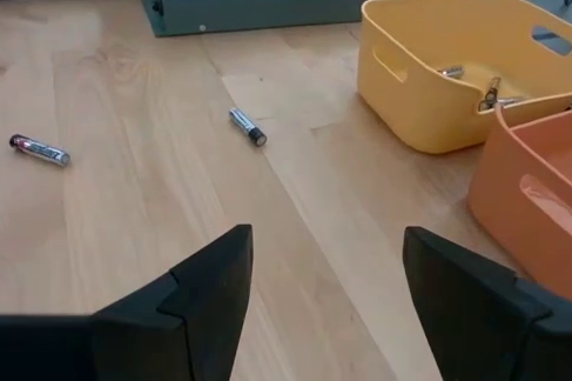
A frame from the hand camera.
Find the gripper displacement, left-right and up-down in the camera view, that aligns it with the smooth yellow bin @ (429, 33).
4.9 inches right; 2.0 inches up.
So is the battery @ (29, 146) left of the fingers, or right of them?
Left.
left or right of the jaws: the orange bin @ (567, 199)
Right.
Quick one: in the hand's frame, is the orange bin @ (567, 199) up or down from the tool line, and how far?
1.0 inches down.
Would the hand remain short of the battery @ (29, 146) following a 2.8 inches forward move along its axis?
Yes.
